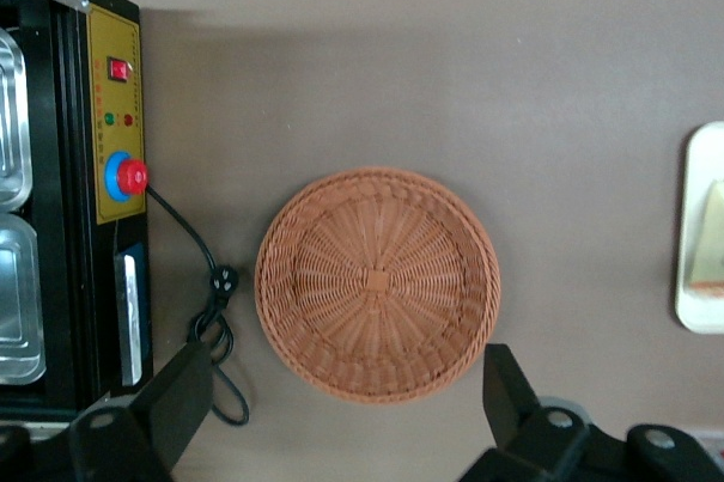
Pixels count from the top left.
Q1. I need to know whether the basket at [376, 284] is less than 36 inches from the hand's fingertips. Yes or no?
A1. yes

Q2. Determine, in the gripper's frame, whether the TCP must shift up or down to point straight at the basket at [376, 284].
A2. down

